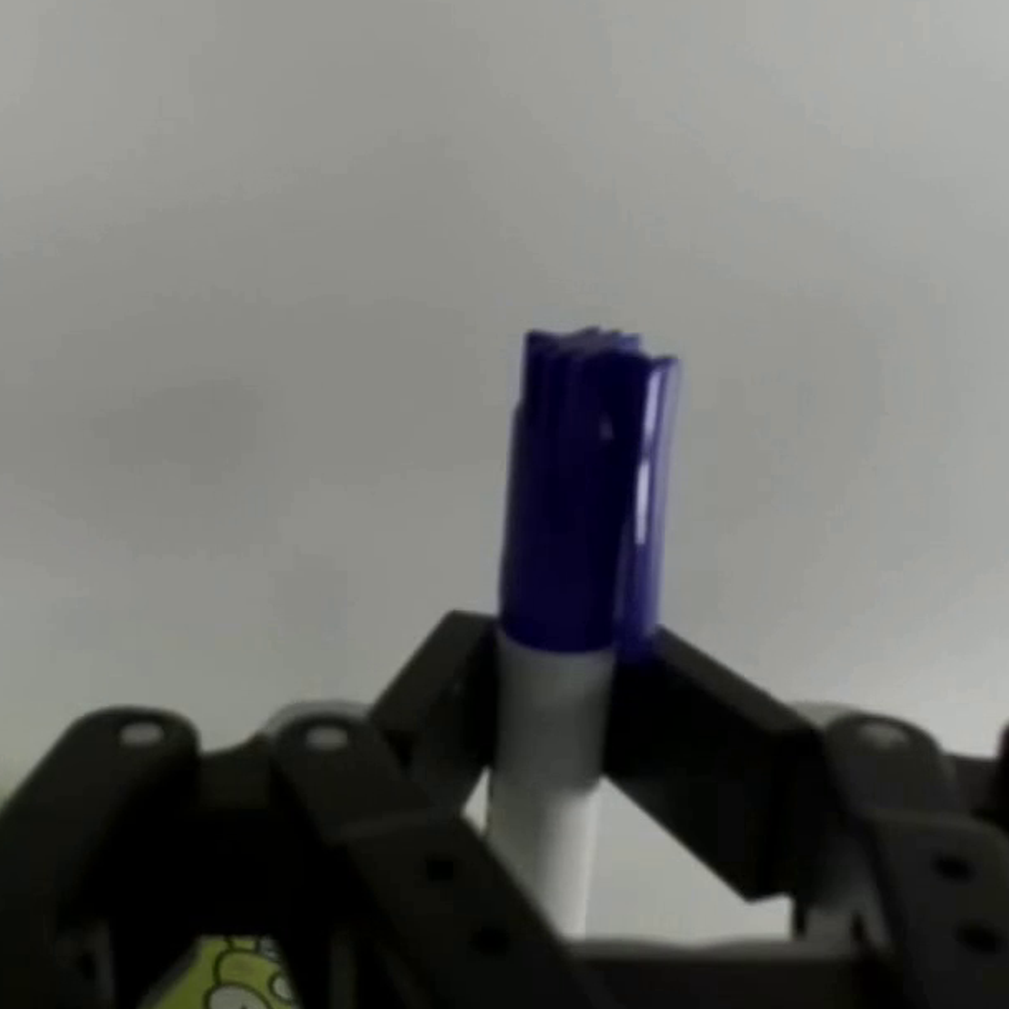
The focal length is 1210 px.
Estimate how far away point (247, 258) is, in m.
0.205
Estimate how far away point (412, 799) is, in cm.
11.3
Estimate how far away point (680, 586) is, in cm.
23.2
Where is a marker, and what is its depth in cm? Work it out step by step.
Location: (596, 387)
Opposite edges: (500, 624), (649, 637)
Span in the image = √((649 - 500)² + (637 - 624)²) = 150 px
Real span ≈ 1.8 cm
Depth = focal length × real span / span in the image = 1210 × 1.8 / 150 = 14.5 cm
